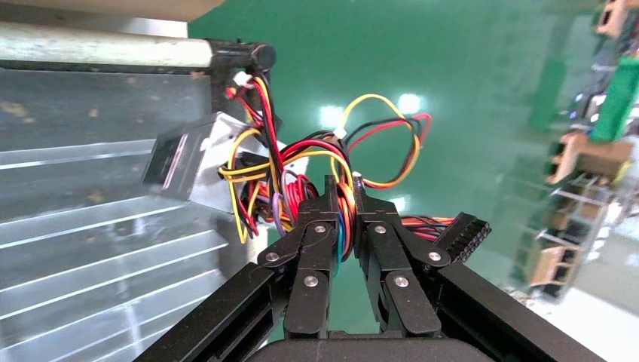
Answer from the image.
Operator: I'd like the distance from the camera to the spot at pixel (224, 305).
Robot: roughly 0.082 m
